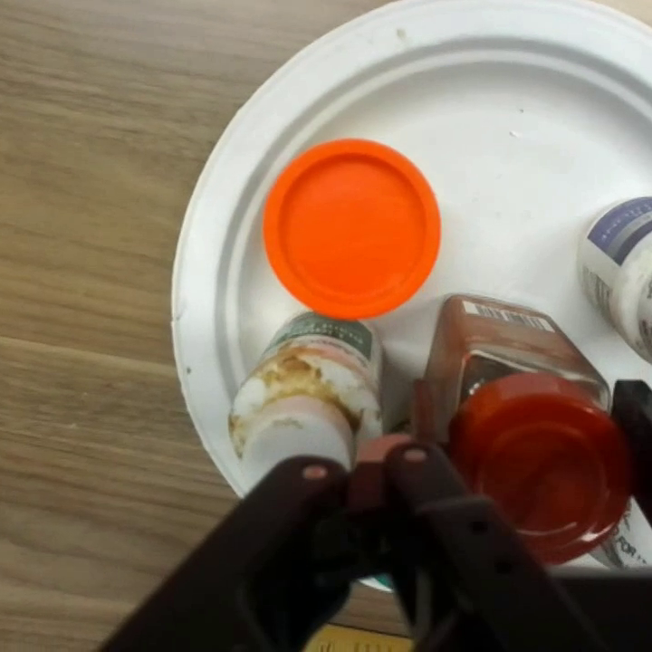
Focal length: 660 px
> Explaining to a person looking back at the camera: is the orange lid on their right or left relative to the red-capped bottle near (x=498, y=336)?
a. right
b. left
a
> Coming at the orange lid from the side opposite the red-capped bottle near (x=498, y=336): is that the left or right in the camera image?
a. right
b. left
b
